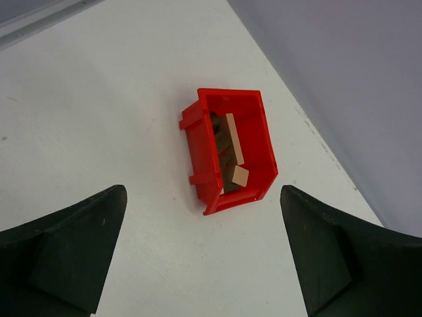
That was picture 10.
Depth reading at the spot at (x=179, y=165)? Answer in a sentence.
The spot at (x=179, y=165) appears at a camera distance of 40.6 cm.

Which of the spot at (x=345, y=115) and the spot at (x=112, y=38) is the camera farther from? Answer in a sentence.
Looking at the spot at (x=345, y=115) and the spot at (x=112, y=38), the one further back is the spot at (x=345, y=115).

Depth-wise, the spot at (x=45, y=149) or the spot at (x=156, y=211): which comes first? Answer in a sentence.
Of the spot at (x=45, y=149) and the spot at (x=156, y=211), the lower depth value goes to the spot at (x=45, y=149).

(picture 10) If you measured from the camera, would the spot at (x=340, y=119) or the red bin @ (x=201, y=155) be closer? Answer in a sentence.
Comparing the spot at (x=340, y=119) with the red bin @ (x=201, y=155), the nearer to the camera is the red bin @ (x=201, y=155).

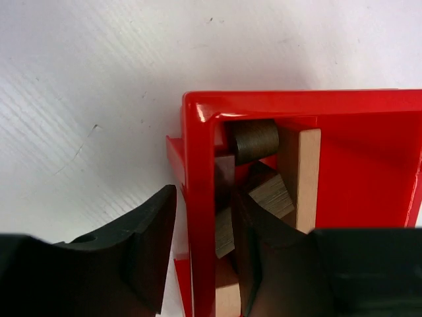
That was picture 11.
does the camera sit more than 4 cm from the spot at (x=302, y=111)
Yes

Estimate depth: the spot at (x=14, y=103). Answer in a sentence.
In camera coordinates, the spot at (x=14, y=103) has a depth of 13.5 cm.

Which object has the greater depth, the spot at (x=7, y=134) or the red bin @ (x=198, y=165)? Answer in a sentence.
Looking at the spot at (x=7, y=134) and the red bin @ (x=198, y=165), the one further back is the spot at (x=7, y=134).

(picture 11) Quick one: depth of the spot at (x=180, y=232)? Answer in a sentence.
Seen from the camera, the spot at (x=180, y=232) lies at a depth of 18.3 cm.

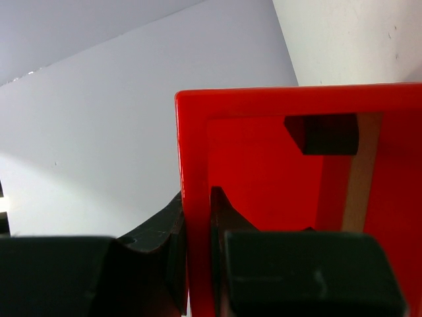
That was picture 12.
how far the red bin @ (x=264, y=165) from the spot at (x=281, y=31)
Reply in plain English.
Straight-line distance, the red bin @ (x=264, y=165) to the spot at (x=281, y=31): 50.2 cm.

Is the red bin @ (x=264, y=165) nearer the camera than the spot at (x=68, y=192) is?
Yes

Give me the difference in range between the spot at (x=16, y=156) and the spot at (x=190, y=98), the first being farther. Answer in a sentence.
The additional distance from the camera to the spot at (x=16, y=156), beyond the spot at (x=190, y=98), is 54.0 cm.

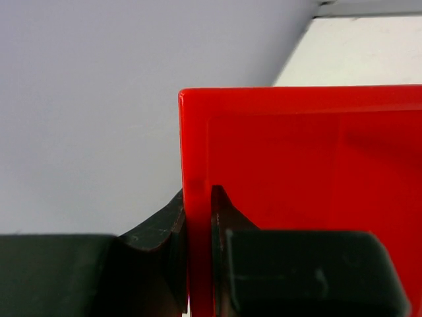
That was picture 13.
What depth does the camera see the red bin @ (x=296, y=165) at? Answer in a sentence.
The camera sees the red bin @ (x=296, y=165) at a depth of 19.2 cm.

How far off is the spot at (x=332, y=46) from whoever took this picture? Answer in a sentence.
By my estimate, the spot at (x=332, y=46) is 40.7 cm from the camera.

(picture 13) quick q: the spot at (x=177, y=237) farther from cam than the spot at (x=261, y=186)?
No

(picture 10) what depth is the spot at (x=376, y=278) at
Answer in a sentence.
The camera is separated from the spot at (x=376, y=278) by 6.2 cm.

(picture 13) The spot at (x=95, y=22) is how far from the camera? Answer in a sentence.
The range from the camera to the spot at (x=95, y=22) is 37.2 cm.

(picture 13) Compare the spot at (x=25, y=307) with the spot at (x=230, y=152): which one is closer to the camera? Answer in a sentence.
Of the spot at (x=25, y=307) and the spot at (x=230, y=152), the lower depth value goes to the spot at (x=25, y=307).

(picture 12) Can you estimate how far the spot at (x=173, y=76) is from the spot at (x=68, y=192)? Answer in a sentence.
distance from the spot at (x=68, y=192) to the spot at (x=173, y=76) is roughly 38.4 cm

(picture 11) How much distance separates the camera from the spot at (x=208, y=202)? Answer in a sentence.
The spot at (x=208, y=202) appears at a camera distance of 9.7 cm.

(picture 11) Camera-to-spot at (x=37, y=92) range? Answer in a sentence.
The distance between the lens and the spot at (x=37, y=92) is 13.7 cm.

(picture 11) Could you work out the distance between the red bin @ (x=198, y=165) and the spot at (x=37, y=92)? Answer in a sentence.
Measured in 3D, the distance from the red bin @ (x=198, y=165) to the spot at (x=37, y=92) is 10.7 cm.

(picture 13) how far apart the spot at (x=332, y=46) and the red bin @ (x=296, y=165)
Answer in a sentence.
A string stretched from the spot at (x=332, y=46) to the red bin @ (x=296, y=165) would measure 31.1 cm.

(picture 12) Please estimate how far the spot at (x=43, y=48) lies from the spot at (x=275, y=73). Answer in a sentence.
Between the spot at (x=43, y=48) and the spot at (x=275, y=73), the distance is 54.7 cm.

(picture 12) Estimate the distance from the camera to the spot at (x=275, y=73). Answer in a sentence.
The range from the camera to the spot at (x=275, y=73) is 58.9 cm.

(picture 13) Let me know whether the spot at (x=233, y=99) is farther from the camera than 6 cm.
Yes

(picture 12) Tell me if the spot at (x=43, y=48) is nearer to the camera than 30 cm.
No

